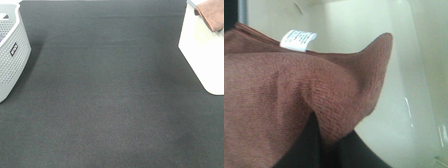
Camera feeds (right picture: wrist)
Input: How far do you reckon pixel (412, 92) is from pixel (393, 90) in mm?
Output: 30 millimeters
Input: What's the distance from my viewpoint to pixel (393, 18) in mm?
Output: 458 millimeters
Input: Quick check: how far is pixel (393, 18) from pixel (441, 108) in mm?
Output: 159 millimeters
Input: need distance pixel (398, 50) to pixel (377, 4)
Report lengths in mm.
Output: 85 millimeters
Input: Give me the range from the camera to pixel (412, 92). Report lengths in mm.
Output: 435 millimeters
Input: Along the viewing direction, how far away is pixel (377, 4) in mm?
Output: 462 millimeters
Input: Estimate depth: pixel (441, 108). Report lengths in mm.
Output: 415 millimeters
